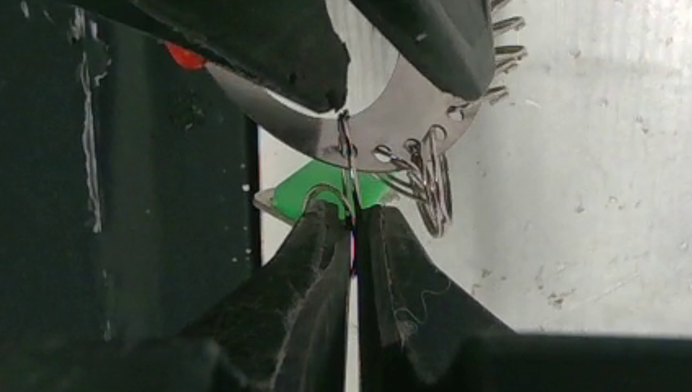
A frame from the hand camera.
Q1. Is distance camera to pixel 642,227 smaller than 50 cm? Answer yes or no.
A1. Yes

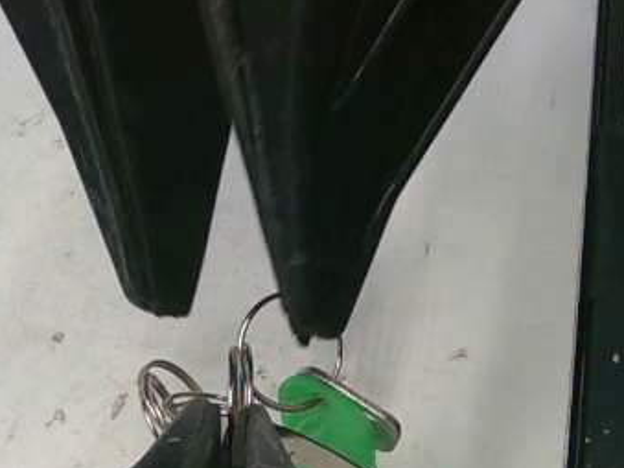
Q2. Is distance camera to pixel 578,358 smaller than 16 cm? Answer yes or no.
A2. No

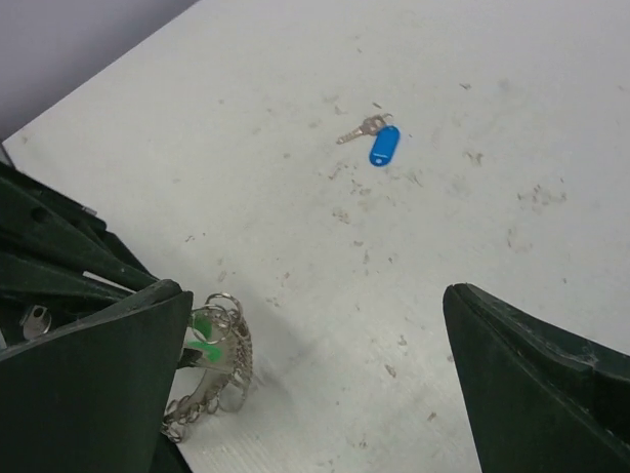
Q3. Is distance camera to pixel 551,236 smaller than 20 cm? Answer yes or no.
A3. No

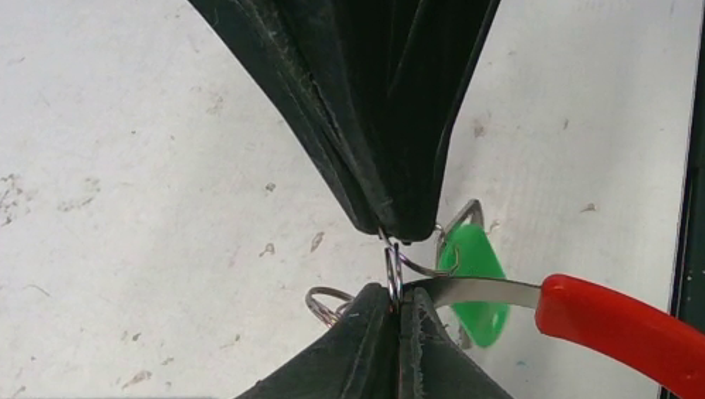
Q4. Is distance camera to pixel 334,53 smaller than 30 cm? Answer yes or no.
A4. Yes

